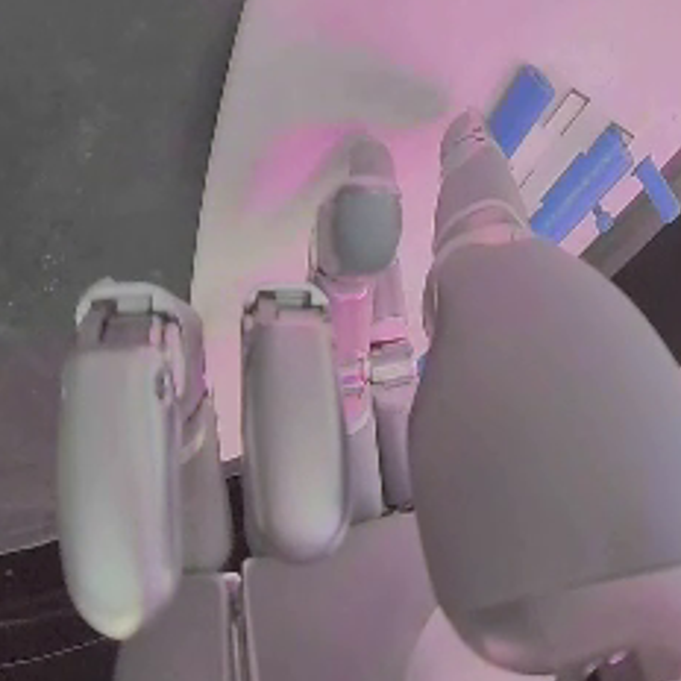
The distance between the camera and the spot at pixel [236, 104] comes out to 9.3 cm.
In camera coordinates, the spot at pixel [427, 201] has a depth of 15.8 cm.
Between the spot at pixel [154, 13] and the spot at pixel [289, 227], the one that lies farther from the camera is the spot at pixel [289, 227].
